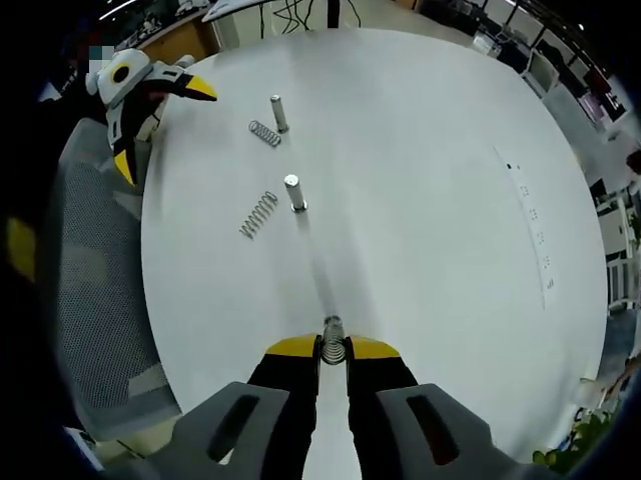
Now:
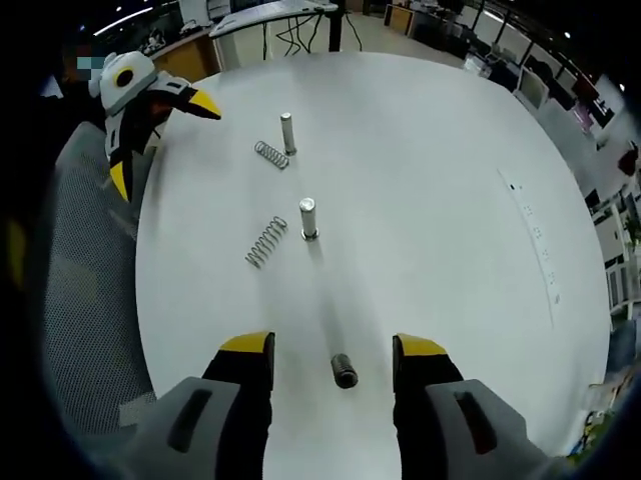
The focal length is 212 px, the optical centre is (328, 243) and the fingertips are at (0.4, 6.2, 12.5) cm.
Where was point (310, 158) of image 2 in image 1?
[303, 135]
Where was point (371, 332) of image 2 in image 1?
[359, 302]
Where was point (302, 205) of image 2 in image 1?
[287, 181]
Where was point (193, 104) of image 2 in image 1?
[190, 89]
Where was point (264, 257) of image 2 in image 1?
[256, 228]
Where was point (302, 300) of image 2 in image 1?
[293, 269]
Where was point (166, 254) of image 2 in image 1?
[169, 230]
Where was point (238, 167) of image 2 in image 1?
[233, 145]
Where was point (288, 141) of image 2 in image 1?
[280, 120]
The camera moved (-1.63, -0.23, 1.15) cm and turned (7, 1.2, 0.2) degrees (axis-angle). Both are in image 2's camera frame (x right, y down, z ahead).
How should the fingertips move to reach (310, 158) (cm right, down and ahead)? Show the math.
Same point in image 1: (303, 135)
Lens distortion: too large to triangulate
Depth ≈ 24.2 cm
Right of the camera ≈ -2.2 cm
Down from the camera ≈ -10.4 cm
From the fingertips = (right, down, depth) - fingertips = (-2.2, -10.4, 24.2) - (0.4, 6.2, 12.5) = (-2.6, -16.6, 11.7) cm
If I closed now, would that point be between the fingertips? no
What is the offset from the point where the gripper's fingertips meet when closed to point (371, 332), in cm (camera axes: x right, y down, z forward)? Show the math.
Same point in image 1: (359, 302)
Lens distortion: too large to triangulate
Depth ≈ 18.0 cm
Right of the camera ≈ 3.9 cm
Down from the camera ≈ 8.1 cm
From the fingertips = (right, down, depth) - fingertips = (3.9, 8.1, 18.0) - (0.4, 6.2, 12.5) = (3.5, 1.9, 5.5) cm
If I closed now, would that point be between the fingertips? no
